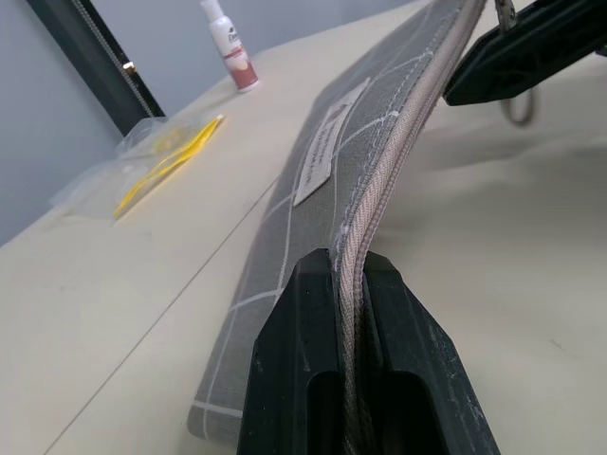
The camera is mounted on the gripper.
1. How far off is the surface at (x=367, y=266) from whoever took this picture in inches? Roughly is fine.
3 in
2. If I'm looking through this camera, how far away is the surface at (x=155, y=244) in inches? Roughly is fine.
13 in
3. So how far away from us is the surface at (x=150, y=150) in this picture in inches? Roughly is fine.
21 in
